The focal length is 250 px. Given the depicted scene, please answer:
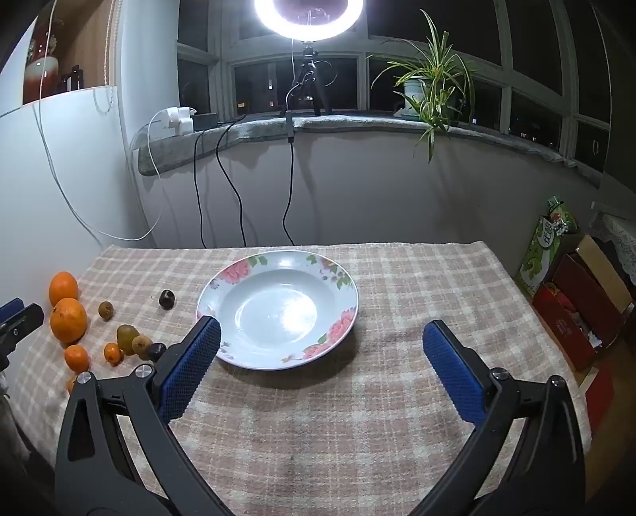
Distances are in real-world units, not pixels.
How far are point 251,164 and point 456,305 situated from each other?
47.1 centimetres

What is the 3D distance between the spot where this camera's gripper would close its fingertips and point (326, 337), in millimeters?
100

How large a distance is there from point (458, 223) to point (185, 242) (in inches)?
29.11

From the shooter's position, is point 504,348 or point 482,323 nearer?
point 504,348

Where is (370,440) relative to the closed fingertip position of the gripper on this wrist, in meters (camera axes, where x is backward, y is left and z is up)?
(-0.019, -0.039, -0.114)

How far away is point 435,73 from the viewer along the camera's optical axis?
0.380 m

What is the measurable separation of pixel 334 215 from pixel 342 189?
6.7 cm

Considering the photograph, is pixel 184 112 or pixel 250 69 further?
pixel 250 69

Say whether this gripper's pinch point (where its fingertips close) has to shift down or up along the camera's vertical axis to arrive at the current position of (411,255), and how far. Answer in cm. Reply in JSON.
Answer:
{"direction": "up", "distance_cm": 2.9}

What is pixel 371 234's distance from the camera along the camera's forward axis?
0.585 meters

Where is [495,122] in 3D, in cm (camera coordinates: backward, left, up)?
(-106.4, -108.6, 79.7)

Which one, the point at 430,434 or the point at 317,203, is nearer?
the point at 430,434

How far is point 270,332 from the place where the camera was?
0.246 meters

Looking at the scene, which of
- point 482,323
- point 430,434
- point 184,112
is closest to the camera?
point 430,434

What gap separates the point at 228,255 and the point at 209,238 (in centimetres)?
26.6

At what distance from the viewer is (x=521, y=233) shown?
56.0 centimetres

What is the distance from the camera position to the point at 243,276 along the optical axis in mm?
301

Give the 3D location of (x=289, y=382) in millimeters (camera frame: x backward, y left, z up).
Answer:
(-200, 28, -121)

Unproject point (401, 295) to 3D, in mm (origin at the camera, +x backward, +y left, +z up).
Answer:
(-293, -102, -56)

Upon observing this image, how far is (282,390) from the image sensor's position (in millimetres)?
192

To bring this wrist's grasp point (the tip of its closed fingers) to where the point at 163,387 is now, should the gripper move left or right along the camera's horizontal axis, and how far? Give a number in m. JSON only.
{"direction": "left", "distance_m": 0.051}

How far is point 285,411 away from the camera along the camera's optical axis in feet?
0.568

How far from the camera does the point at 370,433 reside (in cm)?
15.4

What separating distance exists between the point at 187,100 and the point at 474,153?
1.071 metres

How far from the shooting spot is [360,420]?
164mm

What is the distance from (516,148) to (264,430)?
728 millimetres

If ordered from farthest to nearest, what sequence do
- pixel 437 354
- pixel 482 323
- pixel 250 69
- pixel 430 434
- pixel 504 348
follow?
pixel 250 69 > pixel 482 323 > pixel 504 348 > pixel 430 434 > pixel 437 354
